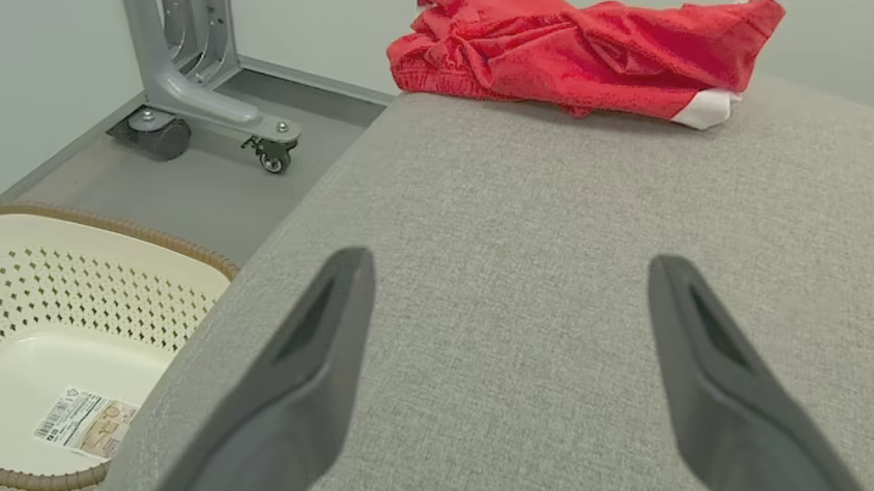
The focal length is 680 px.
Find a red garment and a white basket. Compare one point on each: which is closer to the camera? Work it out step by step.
Red garment: pixel (502, 46), depth: about 44.3 cm
White basket: pixel (49, 301), depth: about 63.1 cm
Compare the depths: 44.3 < 63.1
Closer: red garment
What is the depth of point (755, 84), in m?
0.52
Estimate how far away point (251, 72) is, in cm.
97.4
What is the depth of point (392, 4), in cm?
86.0
